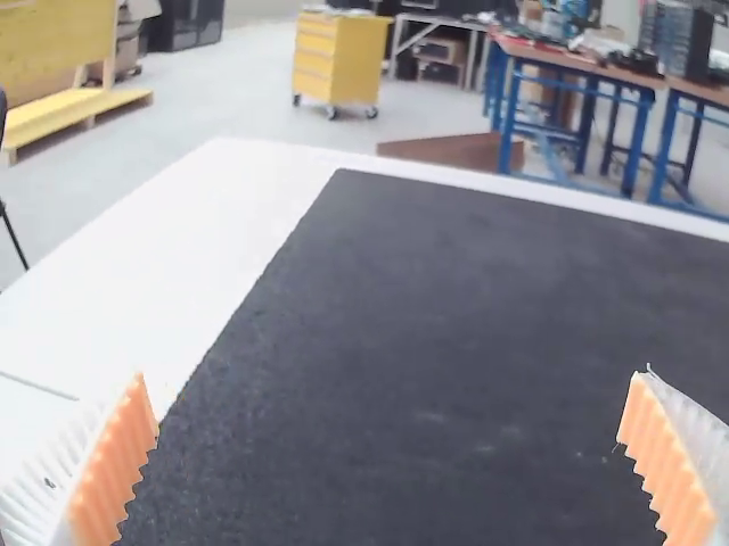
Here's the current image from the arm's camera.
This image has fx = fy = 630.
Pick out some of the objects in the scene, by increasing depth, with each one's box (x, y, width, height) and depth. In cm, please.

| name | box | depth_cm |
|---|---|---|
| black mat | [122, 172, 607, 374] | 50.4 |
| black storage organizer | [639, 1, 76, 82] | 266.8 |
| brown wooden board | [377, 131, 148, 42] | 305.0 |
| yellow wooden bench | [2, 89, 151, 76] | 349.8 |
| yellow drawer cabinet | [293, 13, 99, 106] | 449.9 |
| grey metal table | [387, 14, 102, 77] | 670.8 |
| black cabinet | [147, 0, 77, 51] | 692.8 |

